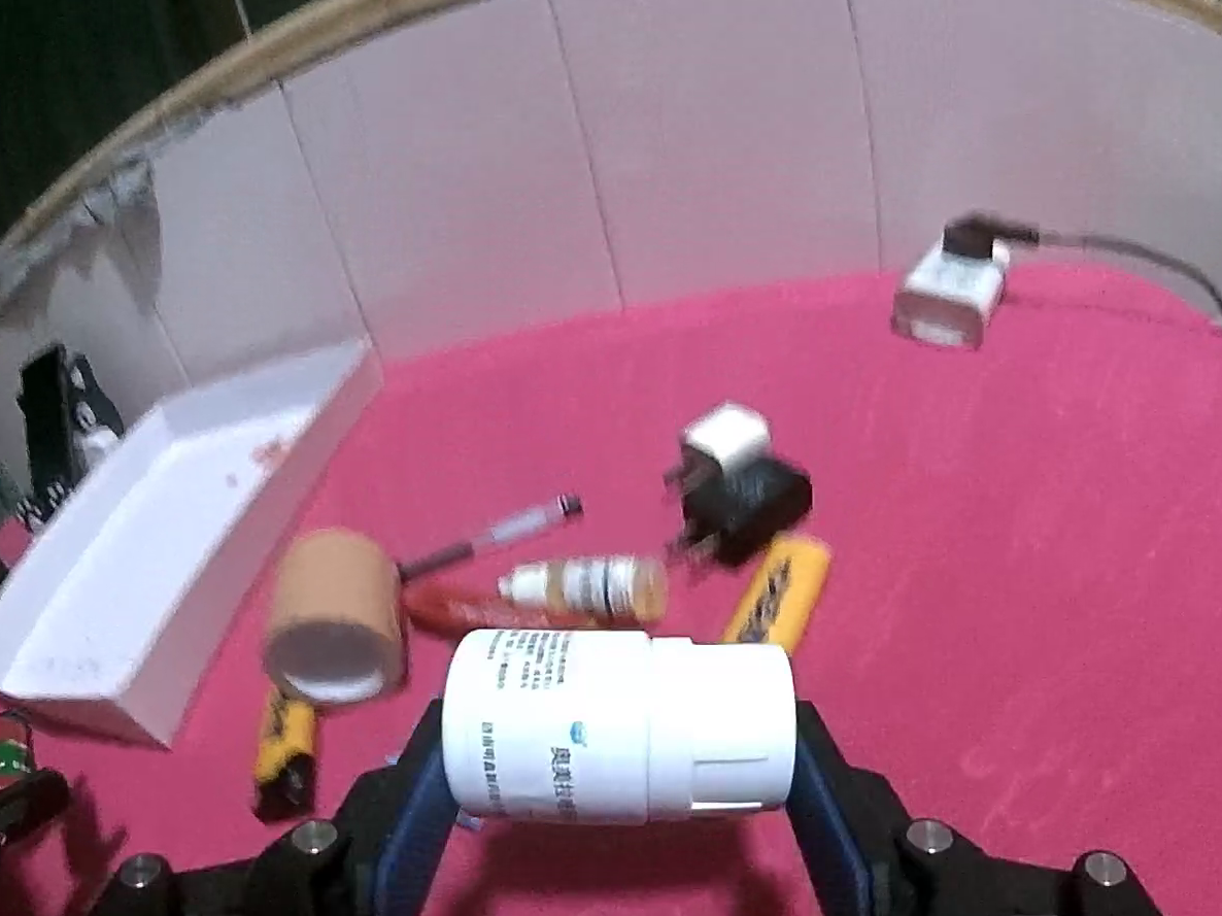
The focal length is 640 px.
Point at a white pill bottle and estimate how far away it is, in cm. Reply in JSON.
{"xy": [618, 726], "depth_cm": 9.8}
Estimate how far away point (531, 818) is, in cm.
10.3
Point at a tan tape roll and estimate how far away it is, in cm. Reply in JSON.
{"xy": [335, 623], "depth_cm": 19.6}
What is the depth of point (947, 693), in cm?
17.7
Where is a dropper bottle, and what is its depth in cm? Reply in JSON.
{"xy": [587, 582], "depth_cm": 22.1}
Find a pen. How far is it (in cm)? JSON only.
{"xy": [495, 536], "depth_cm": 27.3}
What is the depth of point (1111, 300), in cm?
32.9
